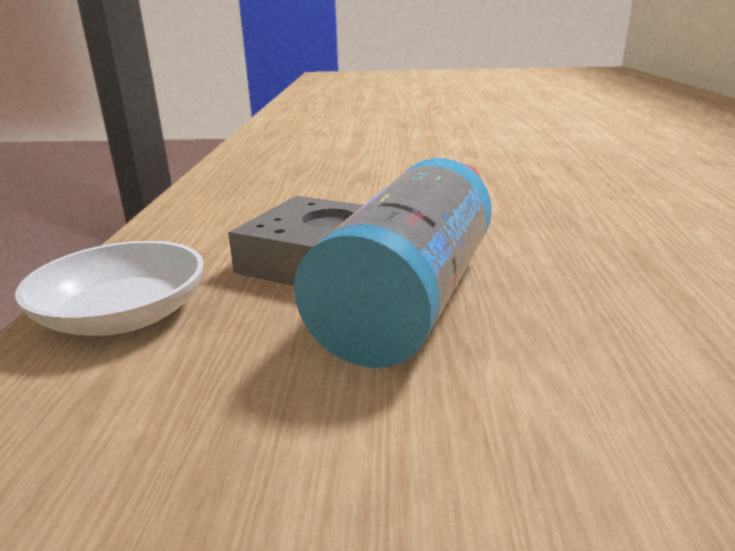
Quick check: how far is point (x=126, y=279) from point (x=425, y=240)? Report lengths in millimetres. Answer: 203
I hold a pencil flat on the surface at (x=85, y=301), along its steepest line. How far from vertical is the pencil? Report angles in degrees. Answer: 90
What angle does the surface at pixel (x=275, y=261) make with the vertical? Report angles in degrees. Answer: 0
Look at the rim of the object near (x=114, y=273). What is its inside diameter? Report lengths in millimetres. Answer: 93
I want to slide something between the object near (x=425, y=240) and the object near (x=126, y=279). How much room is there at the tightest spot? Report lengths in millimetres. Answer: 70
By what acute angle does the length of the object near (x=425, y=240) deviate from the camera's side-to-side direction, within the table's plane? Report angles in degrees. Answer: 68
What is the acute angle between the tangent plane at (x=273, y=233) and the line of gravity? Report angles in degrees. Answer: 88
